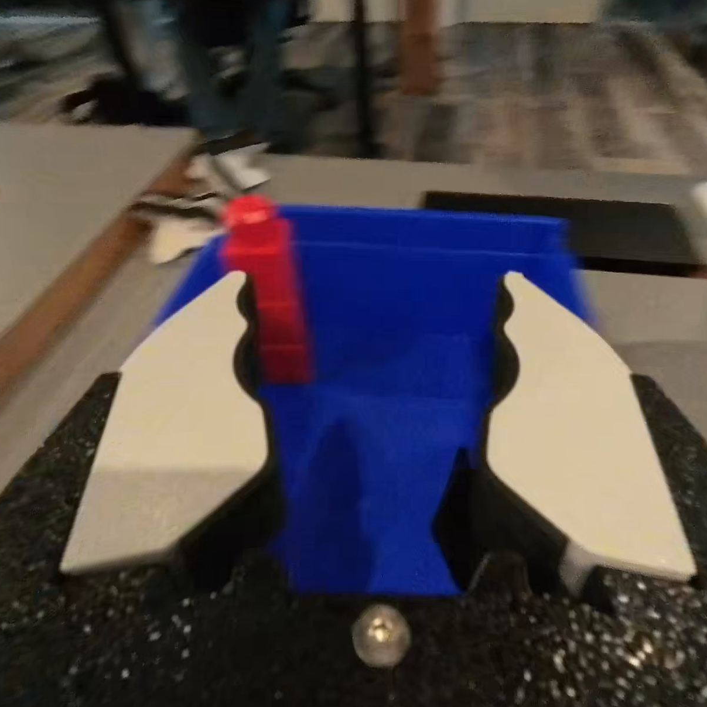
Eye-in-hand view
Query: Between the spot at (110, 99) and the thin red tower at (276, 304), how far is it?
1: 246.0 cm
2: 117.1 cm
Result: 1
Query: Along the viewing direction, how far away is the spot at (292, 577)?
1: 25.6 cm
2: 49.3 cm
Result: 1
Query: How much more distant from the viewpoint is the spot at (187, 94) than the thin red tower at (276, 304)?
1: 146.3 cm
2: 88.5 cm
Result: 1
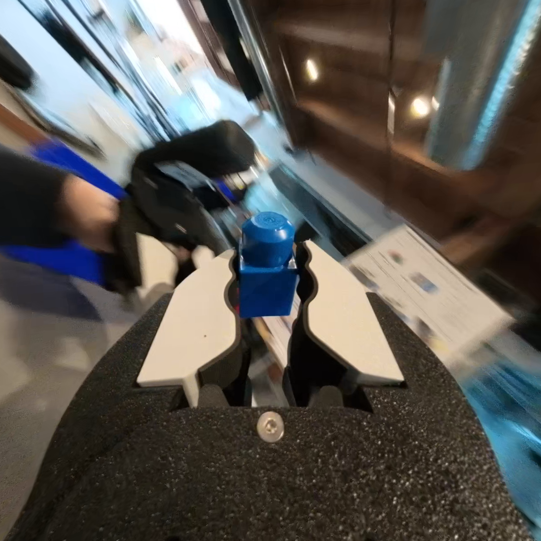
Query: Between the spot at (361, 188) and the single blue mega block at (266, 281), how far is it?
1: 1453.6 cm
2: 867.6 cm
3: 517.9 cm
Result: 3
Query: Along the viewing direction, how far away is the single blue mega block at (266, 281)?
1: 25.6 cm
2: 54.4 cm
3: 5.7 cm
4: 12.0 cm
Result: 4
